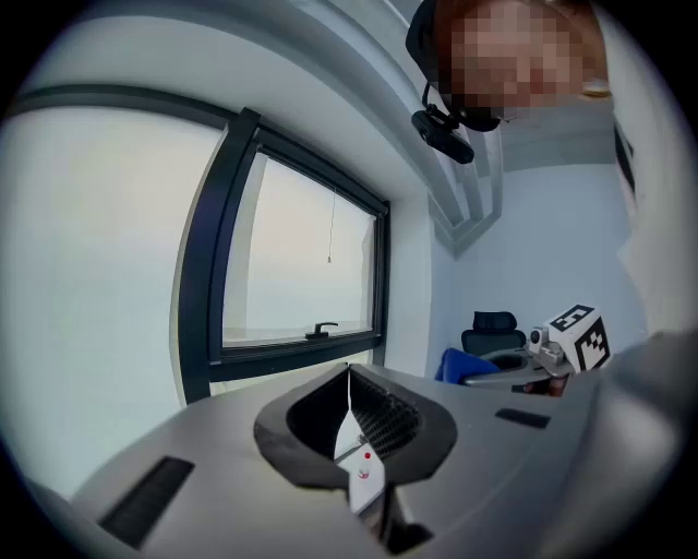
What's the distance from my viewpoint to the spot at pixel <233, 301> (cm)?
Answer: Approximately 48.9cm
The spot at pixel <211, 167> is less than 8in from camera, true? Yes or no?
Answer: No
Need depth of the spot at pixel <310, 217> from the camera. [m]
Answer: Approximately 0.723m
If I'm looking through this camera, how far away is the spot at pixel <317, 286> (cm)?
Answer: Approximately 74.6cm
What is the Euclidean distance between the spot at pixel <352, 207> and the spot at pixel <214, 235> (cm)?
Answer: Approximately 75.7cm
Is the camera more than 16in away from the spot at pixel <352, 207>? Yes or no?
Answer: Yes
